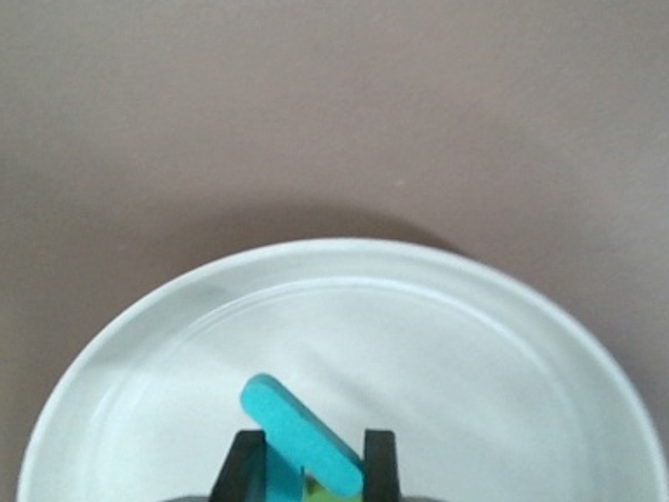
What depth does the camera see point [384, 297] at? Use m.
About 0.205 m.
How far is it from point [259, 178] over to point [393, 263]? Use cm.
About 4.8 cm.
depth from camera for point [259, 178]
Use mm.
About 205 mm.
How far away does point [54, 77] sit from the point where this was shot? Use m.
About 0.200 m.
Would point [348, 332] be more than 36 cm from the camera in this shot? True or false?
False.
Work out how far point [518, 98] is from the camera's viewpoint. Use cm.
About 19.7 cm.
